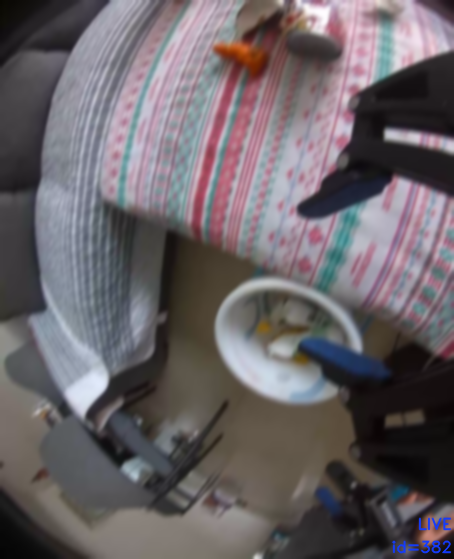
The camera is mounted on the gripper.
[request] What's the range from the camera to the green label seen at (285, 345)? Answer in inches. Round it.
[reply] 12
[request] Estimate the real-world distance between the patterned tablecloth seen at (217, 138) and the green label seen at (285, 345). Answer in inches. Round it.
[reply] 11
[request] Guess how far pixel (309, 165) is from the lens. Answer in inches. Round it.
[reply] 6
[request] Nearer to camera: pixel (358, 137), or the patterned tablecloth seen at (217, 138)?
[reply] pixel (358, 137)
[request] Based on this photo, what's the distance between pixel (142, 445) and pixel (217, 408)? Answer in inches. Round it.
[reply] 17
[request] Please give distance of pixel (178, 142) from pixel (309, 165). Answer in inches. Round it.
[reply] 6
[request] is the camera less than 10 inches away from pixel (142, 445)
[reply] no
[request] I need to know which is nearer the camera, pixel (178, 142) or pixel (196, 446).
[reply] pixel (178, 142)
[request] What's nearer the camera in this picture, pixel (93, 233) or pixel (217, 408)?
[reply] pixel (93, 233)
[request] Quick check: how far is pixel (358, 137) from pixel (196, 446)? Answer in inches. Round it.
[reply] 38
